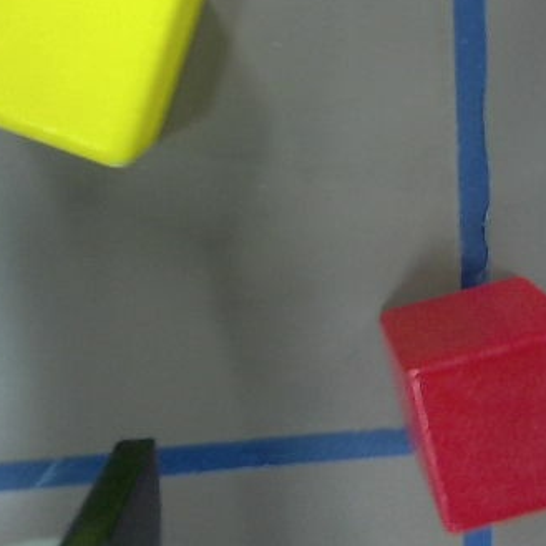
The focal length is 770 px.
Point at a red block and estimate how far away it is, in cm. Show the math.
Location: (497, 369)
Edge pixels: (475, 289), (534, 510)
Apparent size = sqrt((534 - 475)**2 + (510 - 289)**2) = 229 px
Actual size ~ 6.3 cm
Depth = focal length * actual size / apparent size = 770 * 6.3 / 229 = 21.2 cm
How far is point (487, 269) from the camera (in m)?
0.243
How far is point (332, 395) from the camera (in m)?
0.245
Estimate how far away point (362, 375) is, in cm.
24.5
